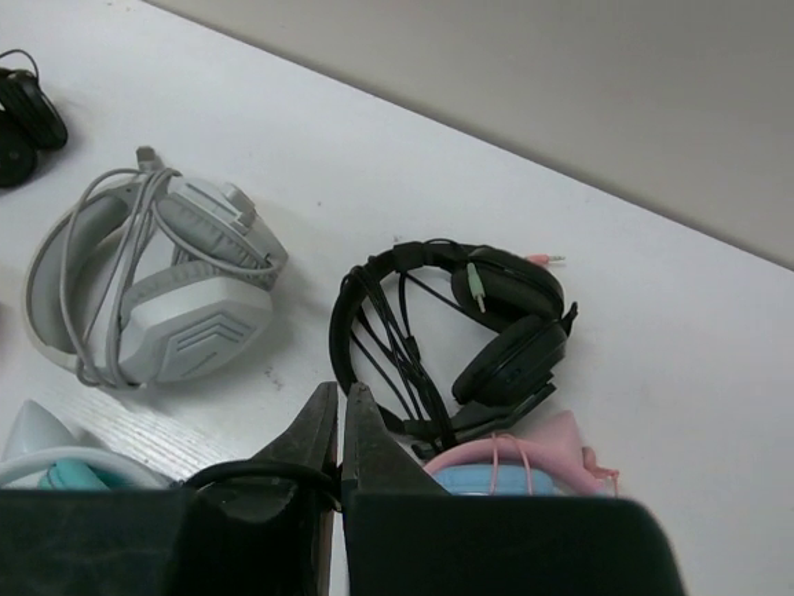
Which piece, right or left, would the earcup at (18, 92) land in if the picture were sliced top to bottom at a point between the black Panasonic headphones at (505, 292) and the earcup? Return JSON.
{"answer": "left"}
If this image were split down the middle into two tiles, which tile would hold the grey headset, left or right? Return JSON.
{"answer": "left"}
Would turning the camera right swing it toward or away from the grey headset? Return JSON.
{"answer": "away from"}
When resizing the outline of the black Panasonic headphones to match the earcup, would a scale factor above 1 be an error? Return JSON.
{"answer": "yes"}
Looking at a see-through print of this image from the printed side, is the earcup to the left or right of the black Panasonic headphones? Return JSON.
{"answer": "left"}
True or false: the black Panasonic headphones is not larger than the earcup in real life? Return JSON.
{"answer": "false"}
